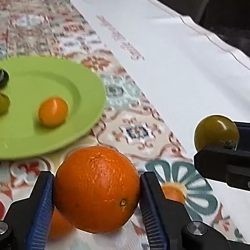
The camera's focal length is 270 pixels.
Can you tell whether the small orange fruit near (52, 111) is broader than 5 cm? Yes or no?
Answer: No.
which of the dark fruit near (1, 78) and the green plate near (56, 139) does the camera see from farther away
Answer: dark fruit
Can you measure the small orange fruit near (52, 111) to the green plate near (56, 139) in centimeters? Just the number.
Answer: 3.7
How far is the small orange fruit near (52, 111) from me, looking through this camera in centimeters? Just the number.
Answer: 29.9
